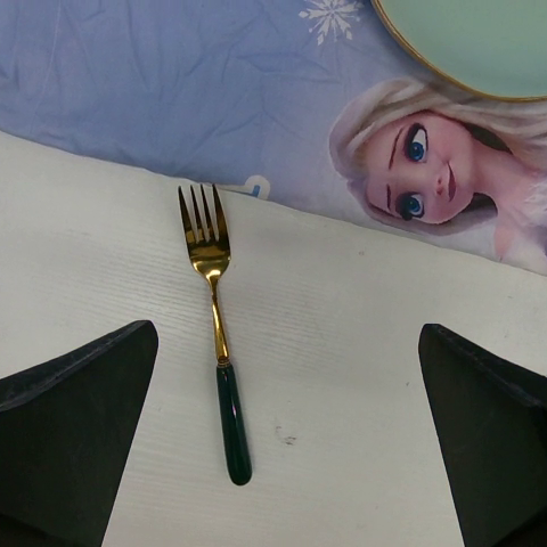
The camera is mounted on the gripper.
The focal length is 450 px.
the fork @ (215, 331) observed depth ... 27 cm
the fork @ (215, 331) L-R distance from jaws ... left by 5 cm
